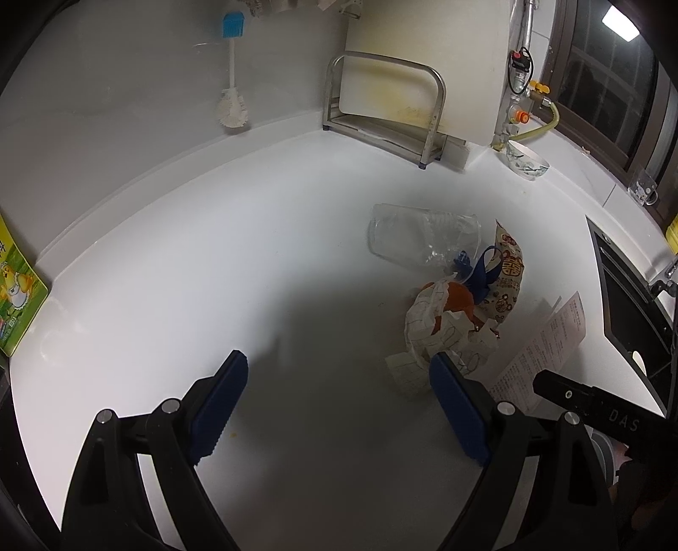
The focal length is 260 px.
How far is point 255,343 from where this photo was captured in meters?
0.175

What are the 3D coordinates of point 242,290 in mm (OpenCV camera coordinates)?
(-79, 6, 201)

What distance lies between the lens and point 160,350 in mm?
160

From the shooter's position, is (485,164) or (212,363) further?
(485,164)

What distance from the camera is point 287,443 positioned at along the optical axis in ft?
0.447

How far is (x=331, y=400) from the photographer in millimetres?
156

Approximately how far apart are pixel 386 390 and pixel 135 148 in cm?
37.1

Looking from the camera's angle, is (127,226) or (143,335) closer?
(143,335)

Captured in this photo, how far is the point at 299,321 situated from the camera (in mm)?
190

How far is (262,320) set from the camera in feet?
0.613

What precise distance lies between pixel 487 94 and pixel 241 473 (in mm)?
475

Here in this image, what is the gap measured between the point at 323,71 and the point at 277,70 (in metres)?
0.104

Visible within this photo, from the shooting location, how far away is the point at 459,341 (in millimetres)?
140

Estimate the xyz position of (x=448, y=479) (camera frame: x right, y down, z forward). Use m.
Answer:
(0.072, 0.129, 0.124)

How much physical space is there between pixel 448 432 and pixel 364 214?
22.7cm

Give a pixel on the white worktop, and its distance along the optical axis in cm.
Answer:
(254,275), 21.1 cm

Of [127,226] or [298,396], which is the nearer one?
[298,396]

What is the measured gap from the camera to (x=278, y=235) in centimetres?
24.4
